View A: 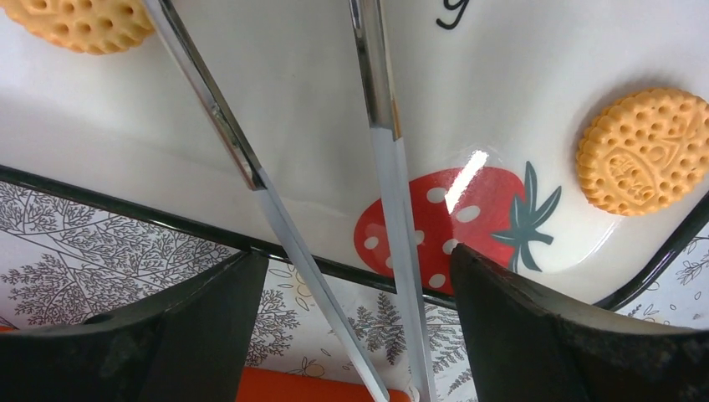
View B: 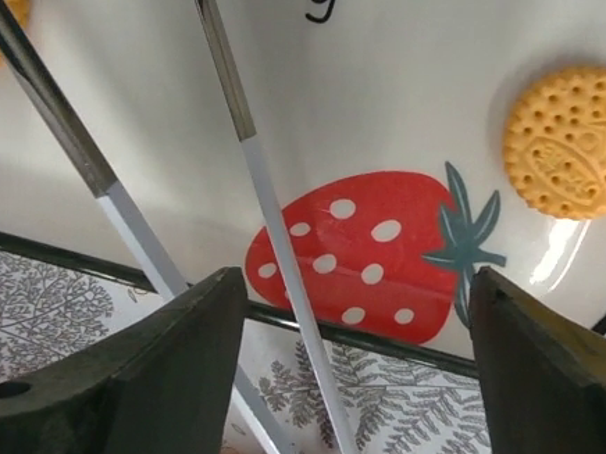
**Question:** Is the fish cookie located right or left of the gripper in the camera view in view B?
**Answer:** right

